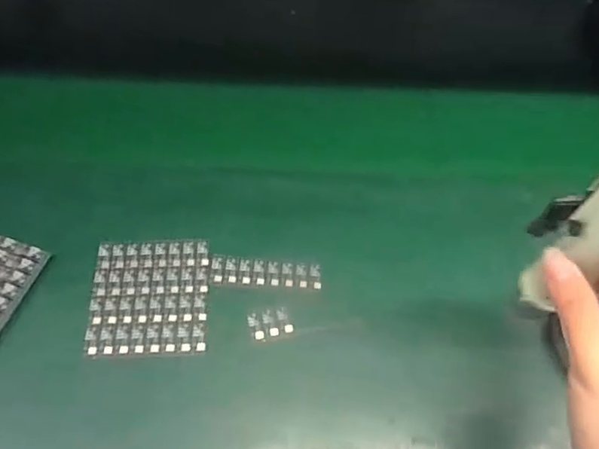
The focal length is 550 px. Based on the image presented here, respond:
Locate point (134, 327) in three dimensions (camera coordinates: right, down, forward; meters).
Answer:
(-0.133, 0.083, 0.445)

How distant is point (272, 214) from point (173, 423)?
21.1 centimetres

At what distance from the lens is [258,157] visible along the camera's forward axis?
1.873 ft

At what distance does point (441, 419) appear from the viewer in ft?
1.467

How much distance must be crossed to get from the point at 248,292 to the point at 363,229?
0.127 m

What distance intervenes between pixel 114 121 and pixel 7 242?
16.6cm

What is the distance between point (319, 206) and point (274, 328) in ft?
0.463

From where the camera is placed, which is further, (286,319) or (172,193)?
(172,193)

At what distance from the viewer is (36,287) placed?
17.92 inches

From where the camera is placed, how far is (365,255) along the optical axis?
1.646 feet

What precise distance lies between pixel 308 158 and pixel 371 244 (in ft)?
0.394

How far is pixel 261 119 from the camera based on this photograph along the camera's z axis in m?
0.611

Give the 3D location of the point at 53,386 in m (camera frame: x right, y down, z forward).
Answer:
(-0.186, 0.123, 0.418)

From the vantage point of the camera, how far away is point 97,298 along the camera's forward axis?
1.499ft

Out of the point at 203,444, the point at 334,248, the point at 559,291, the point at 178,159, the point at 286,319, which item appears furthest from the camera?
the point at 178,159

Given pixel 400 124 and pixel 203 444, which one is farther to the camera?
pixel 400 124

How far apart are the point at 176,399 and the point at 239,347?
0.061m

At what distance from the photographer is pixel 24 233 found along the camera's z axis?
47.6cm

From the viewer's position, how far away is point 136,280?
0.465 meters

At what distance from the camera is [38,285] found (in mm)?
456

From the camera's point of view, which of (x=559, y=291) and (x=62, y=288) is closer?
(x=559, y=291)

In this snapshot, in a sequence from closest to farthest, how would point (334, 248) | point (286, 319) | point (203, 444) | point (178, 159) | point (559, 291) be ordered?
point (559, 291) < point (203, 444) < point (286, 319) < point (334, 248) < point (178, 159)

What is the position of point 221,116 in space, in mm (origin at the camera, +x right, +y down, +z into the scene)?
(-86, -119, 609)
